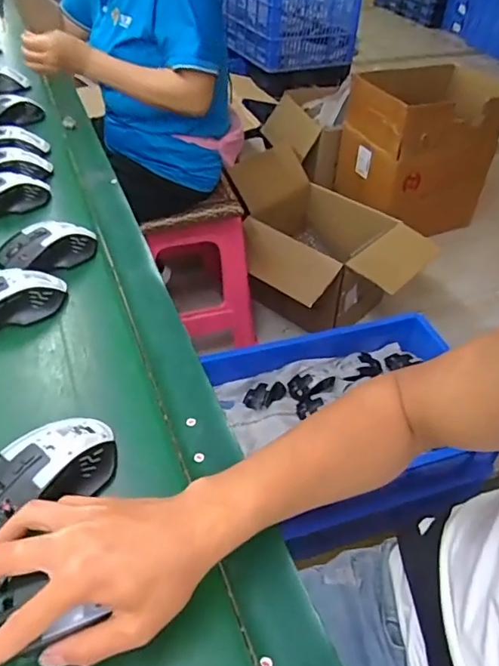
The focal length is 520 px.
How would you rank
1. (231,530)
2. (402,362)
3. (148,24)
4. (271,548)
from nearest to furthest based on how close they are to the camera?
(231,530)
(271,548)
(148,24)
(402,362)

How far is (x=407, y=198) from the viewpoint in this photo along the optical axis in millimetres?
1873

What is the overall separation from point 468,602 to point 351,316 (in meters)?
1.188

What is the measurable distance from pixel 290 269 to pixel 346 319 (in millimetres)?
269

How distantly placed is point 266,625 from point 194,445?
155 mm

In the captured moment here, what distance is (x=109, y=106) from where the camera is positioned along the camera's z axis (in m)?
1.144

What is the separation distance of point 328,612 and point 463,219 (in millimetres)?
1841

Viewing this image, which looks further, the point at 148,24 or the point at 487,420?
the point at 148,24

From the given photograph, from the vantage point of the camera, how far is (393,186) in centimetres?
182.8

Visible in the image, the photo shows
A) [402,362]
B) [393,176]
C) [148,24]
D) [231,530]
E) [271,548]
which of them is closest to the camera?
[231,530]

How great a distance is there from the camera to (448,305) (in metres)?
1.709

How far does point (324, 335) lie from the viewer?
1.217 metres

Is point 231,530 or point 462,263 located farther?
point 462,263

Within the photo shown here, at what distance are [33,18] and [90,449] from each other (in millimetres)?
1081

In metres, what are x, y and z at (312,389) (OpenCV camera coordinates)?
(0.143, 0.126, 1.174)

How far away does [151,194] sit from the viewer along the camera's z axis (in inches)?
45.27

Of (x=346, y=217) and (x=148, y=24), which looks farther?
(x=346, y=217)

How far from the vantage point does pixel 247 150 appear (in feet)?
6.566

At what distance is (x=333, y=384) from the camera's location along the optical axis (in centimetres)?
119.8

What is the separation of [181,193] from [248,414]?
1.687 ft

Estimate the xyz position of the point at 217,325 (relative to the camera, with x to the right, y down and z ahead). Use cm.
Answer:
(-8.7, -2.3, 145.6)

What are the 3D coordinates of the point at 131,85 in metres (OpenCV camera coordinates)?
(-0.212, -0.446, 0.943)

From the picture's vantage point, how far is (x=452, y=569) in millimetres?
459
